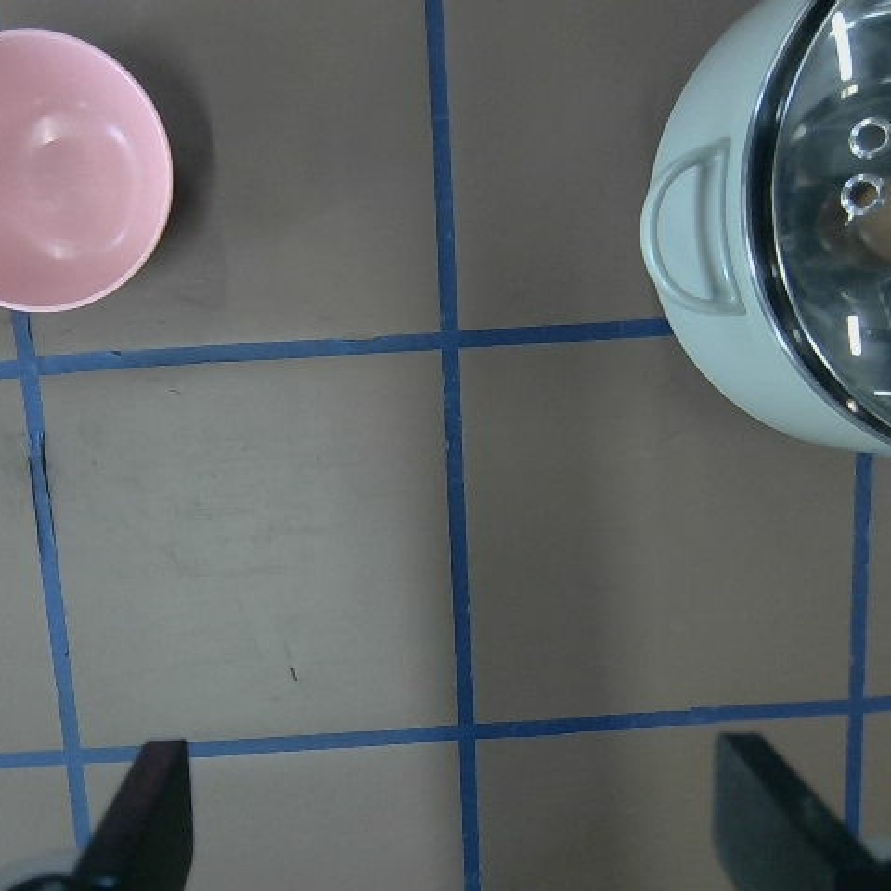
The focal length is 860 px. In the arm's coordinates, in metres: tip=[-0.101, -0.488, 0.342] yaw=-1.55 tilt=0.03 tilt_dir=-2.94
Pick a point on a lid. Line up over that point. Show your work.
Lid: pixel (862, 218)
Spot straight below the gripper: (396, 466)
Error right in the picture ≈ 0.236 m
Error up in the picture ≈ 0.132 m
Picture right, in the arm's axes = (cos(yaw), sin(yaw)) = (cos(-1.55), sin(-1.55)) = (0.021, -1.000)
Picture up, in the arm's axes = (-sin(yaw), cos(yaw)) = (1.000, 0.021)
Move = error right × picture right + error up × picture up = 0.236 × (0.021, -1.000) + 0.132 × (1.000, 0.021) = (0.137, -0.233) m
New position = tip + move = (-0.101, -0.488) + (0.137, -0.233) = (0.036, -0.721) m
Length of the move = √(0.137² + (-0.233)²) = 0.270 m
Lined up before the move (within 0.02 m)? 0.270 ≥ 0.02, so no
